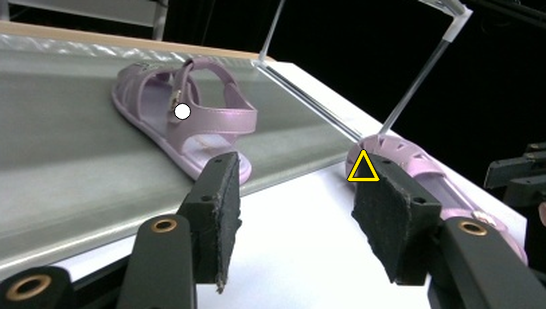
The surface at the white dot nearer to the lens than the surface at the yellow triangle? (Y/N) N
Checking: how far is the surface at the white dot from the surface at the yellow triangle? around 0.148 meters
